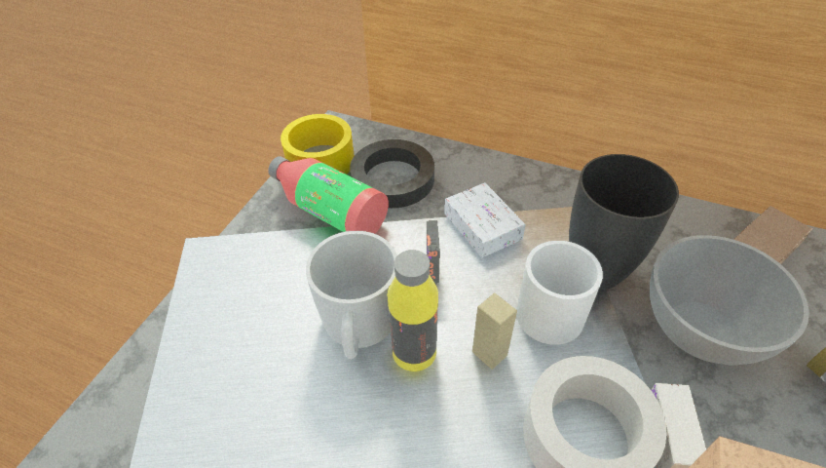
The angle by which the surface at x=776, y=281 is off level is 82°.
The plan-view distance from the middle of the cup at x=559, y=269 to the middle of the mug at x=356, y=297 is 207 mm.
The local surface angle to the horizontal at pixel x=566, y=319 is 90°.
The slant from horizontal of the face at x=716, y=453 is 88°.
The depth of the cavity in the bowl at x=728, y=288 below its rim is 69 mm.
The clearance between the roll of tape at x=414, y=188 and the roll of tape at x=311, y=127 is 5 mm.
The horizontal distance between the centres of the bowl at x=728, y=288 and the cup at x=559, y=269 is 158 mm.
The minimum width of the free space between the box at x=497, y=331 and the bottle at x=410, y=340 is 36 mm.
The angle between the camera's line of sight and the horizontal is 48°.
